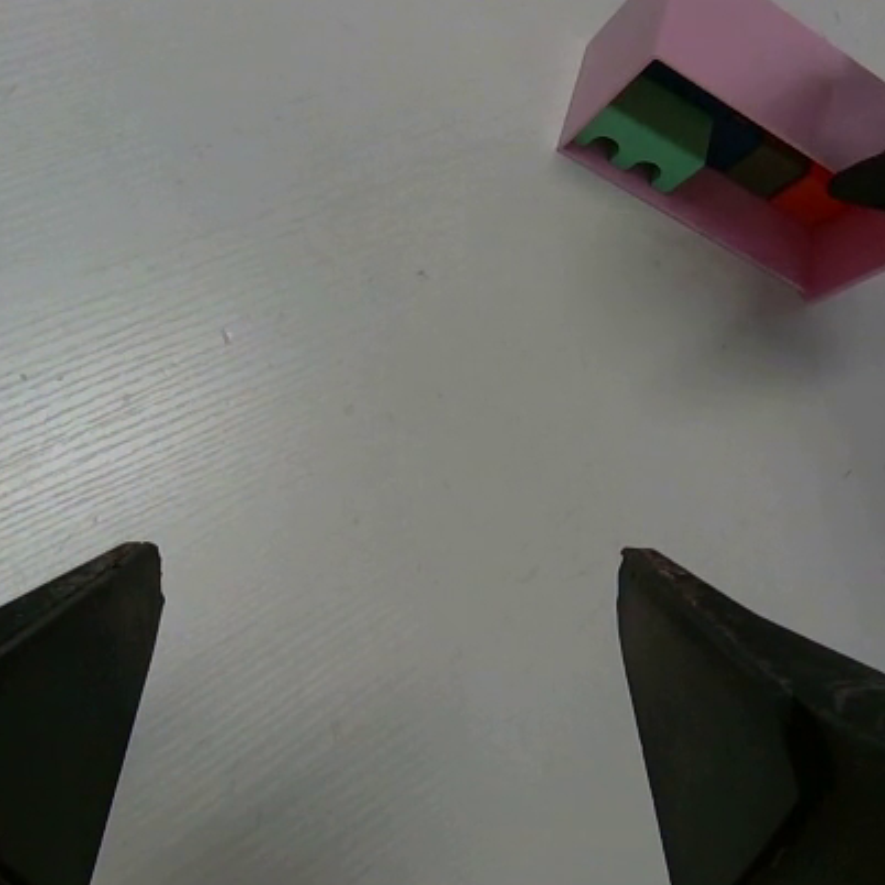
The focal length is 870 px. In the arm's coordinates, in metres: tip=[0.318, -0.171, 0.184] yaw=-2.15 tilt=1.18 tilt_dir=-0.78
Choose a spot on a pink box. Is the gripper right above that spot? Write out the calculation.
Pink box: pixel (773, 64)
Where the gripper would land: (193, 627)
Error right in the picture ≈ 0.218 m
Error up in the picture ≈ 0.243 m
Picture right, in the arm's axes = (cos(yaw), sin(yaw)) = (cos(-2.15), sin(-2.15)) = (-0.547, -0.837)
Picture up, in the arm's axes = (-sin(yaw), cos(yaw)) = (0.837, -0.547)
Move = error right × picture right + error up × picture up = 0.218 × (-0.547, -0.837) + 0.243 × (0.837, -0.547) = (0.084, -0.315) m
Target = tip + move = (0.318, -0.171) + (0.084, -0.315) = (0.402, -0.486) m
Distance to move = √(0.084² + (-0.315)²) = 0.326 m
Lined up (within 0.02 m)? 0.326 ≥ 0.02, so no
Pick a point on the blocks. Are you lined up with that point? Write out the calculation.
Blocks: pixel (696, 148)
Where the gripper would land: (193, 627)
Error right in the picture ≈ 0.208 m
Error up in the picture ≈ 0.222 m
Picture right, in the arm's axes = (cos(yaw), sin(yaw)) = (cos(-2.15), sin(-2.15)) = (-0.547, -0.837)
Picture up, in the arm's axes = (-sin(yaw), cos(yaw)) = (0.837, -0.547)
Move = error right × picture right + error up × picture up = 0.208 × (-0.547, -0.837) + 0.222 × (0.837, -0.547) = (0.072, -0.296) m
Target = tip + move = (0.318, -0.171) + (0.072, -0.296) = (0.390, -0.467) m
Distance to move = √(0.072² + (-0.296)²) = 0.305 m
Lined up (within 0.02 m)? 0.305 ≥ 0.02, so no
